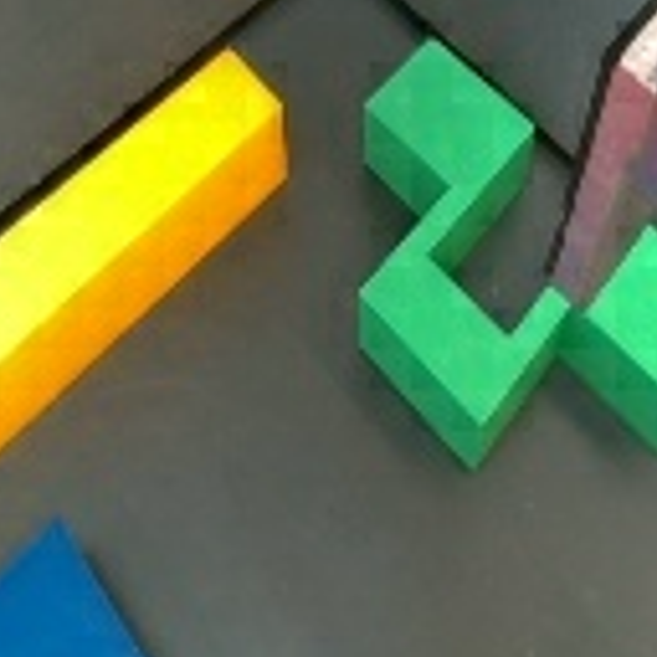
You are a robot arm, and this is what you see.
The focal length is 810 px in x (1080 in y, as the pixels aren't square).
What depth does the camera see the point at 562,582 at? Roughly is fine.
29 centimeters
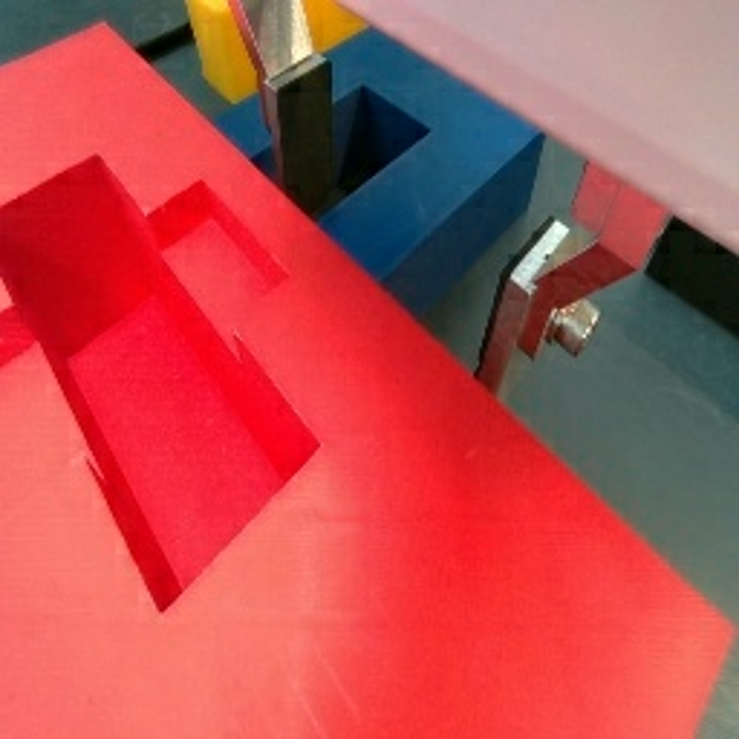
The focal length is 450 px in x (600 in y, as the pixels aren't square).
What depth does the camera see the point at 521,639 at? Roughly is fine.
7 centimeters
